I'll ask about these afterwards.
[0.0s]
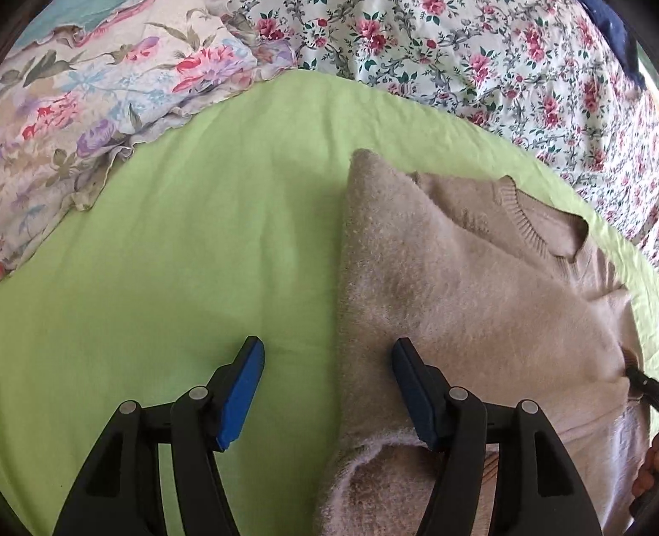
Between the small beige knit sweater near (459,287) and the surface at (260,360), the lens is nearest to the surface at (260,360).
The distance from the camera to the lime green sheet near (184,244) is 14.1 cm.
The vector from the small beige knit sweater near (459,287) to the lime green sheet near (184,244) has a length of 16.5 cm.
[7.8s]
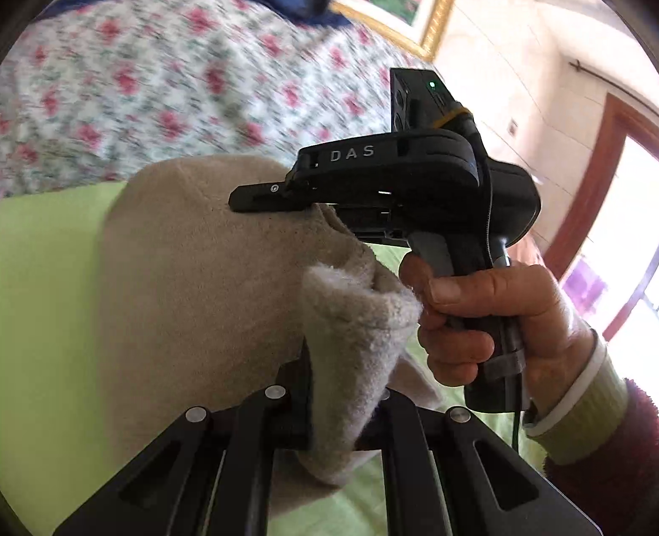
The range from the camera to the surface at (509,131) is 109.8 cm.
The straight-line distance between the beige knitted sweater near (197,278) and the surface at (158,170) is 9.6 cm.
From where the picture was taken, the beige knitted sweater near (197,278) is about 12.4 cm away.
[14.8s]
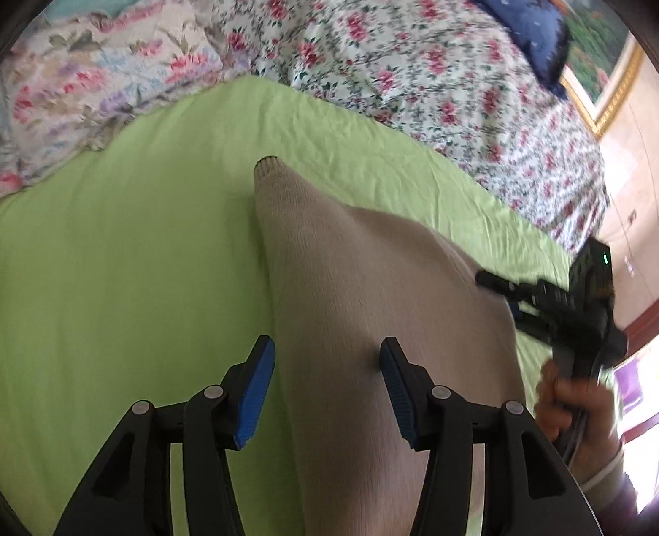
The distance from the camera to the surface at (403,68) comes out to 35.1 cm.
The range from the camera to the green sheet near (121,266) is 15.7 cm.
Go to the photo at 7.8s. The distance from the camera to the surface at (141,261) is 11.9 cm.
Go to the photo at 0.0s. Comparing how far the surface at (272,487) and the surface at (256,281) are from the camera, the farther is the surface at (256,281).
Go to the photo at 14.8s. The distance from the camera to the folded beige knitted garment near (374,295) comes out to 16.1 cm.
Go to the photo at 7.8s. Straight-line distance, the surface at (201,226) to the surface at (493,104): 144.8 cm.
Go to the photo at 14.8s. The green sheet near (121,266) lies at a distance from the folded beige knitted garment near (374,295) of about 19.2 cm.
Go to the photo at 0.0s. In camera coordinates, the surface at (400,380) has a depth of 10.1 cm.
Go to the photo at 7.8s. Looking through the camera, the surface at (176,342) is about 10.6 cm away.
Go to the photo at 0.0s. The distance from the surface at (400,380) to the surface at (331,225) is 10.2 cm.
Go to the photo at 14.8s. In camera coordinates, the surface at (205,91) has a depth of 29.8 cm.
